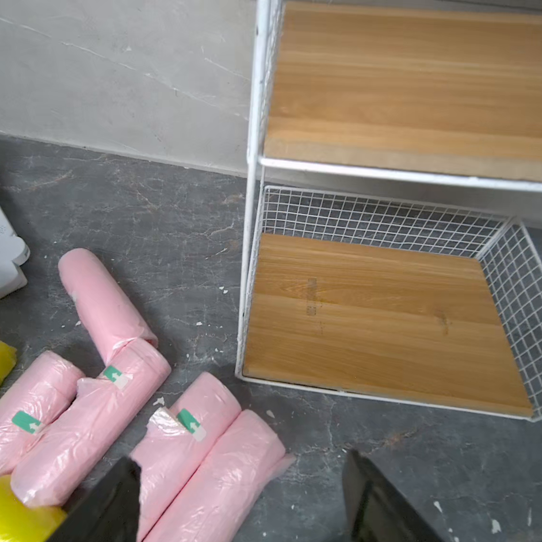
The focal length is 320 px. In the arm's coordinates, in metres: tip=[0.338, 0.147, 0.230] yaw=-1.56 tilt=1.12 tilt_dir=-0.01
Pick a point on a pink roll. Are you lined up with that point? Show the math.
Pink roll: at (37, 397)
Where the gripper would land if lowered vertically: (239, 519)
Gap right in the image ≈ -0.174 m
Gap up in the image ≈ 0.080 m
Image right, in the arm's axes = (cos(yaw), sin(yaw)) = (cos(-1.56), sin(-1.56)) = (0.011, -1.000)
Image up, in the arm's axes = (-sin(yaw), cos(yaw)) = (1.000, 0.011)
Move = gap right · image right + gap up · image up = -0.174 · (0.011, -1.000) + 0.080 · (1.000, 0.011) = (0.078, 0.175) m
New position = tip + move = (0.338, 0.147) + (0.078, 0.175) = (0.416, 0.322) m
Length of the move = √(0.078² + 0.175²) = 0.192 m
Lined up (within 0.02 m)? 0.192 ≥ 0.02, so no
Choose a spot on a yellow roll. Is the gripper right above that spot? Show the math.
Yellow roll: at (2, 530)
Where the gripper would land if lowered vertically: (239, 519)
Gap right in the image ≈ -0.162 m
Gap up in the image ≈ -0.007 m
Image right, in the arm's axes = (cos(yaw), sin(yaw)) = (cos(-1.56), sin(-1.56)) = (0.011, -1.000)
Image up, in the arm's axes = (-sin(yaw), cos(yaw)) = (1.000, 0.011)
Move = gap right · image right + gap up · image up = -0.162 · (0.011, -1.000) + (-0.007) · (1.000, 0.011) = (-0.009, 0.162) m
New position = tip + move = (0.338, 0.147) + (-0.009, 0.162) = (0.329, 0.309) m
Length of the move = √((-0.009)² + 0.162²) = 0.162 m
Lined up (within 0.02 m)? 0.162 ≥ 0.02, so no
